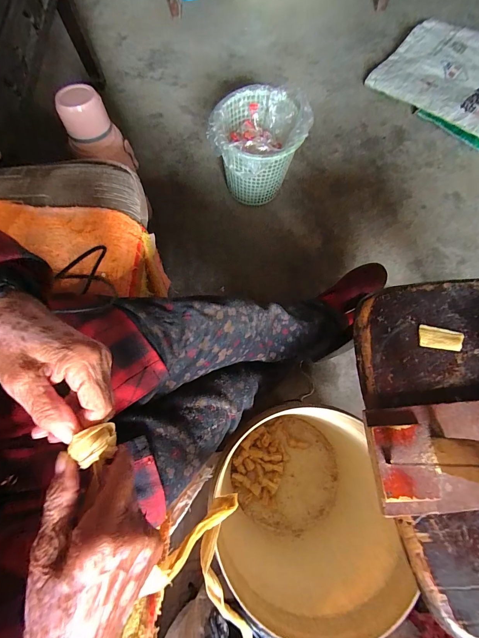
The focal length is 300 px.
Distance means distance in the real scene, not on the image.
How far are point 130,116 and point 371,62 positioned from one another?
1.01 metres

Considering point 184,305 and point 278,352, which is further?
point 278,352

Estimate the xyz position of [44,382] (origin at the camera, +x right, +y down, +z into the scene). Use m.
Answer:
(-0.135, 0.044, 0.200)

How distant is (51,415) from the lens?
7.73 inches

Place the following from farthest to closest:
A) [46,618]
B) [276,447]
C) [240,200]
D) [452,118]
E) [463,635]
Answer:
[452,118] > [240,200] > [276,447] > [463,635] > [46,618]

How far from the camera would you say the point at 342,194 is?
3.387ft

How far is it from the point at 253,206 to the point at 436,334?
746 mm

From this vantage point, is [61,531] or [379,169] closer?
[61,531]

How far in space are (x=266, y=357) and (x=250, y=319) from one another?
0.11 m

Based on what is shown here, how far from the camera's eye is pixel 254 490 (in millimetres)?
708

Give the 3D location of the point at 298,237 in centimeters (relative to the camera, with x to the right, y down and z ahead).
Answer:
(19.1, -26.8, 98.4)

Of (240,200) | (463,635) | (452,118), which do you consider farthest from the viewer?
(452,118)

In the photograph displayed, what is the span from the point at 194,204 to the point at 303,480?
2.982 ft

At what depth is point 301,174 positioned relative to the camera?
105.3cm

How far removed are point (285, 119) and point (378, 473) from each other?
2.983 ft

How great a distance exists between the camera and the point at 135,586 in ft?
0.63

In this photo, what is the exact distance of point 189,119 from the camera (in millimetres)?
1145

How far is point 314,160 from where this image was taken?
1080 millimetres

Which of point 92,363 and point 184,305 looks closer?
point 92,363

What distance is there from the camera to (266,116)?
0.92 m

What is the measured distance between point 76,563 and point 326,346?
58.5 cm

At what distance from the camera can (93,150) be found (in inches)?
26.88

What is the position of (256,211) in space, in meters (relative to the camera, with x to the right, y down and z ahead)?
(0.054, -0.365, 1.008)
